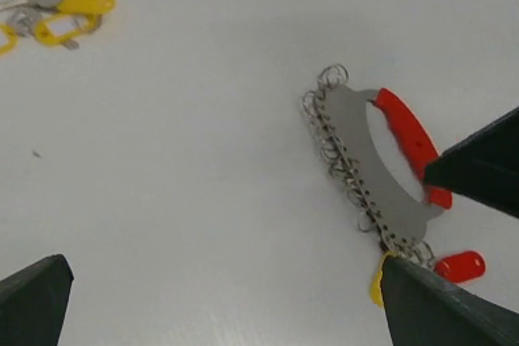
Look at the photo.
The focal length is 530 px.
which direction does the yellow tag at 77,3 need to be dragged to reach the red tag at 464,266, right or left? right
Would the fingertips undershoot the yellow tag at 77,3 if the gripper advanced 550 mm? nope
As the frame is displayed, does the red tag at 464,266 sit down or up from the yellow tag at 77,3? down
